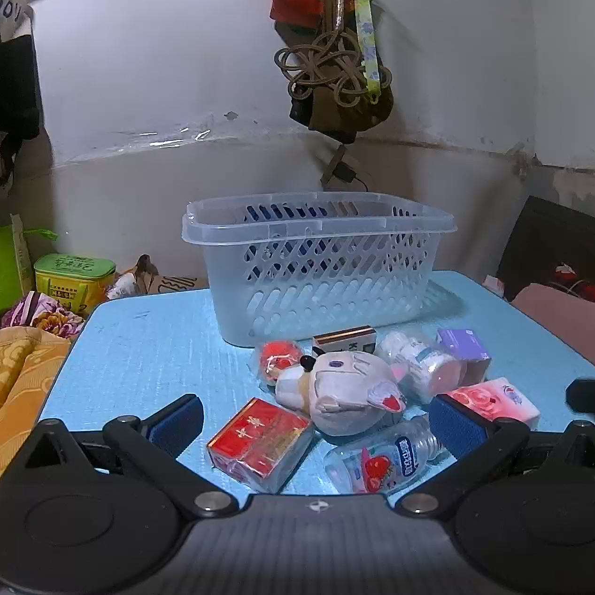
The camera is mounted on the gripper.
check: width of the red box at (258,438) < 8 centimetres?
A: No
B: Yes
B
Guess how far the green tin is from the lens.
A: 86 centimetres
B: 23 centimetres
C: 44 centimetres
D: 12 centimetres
A
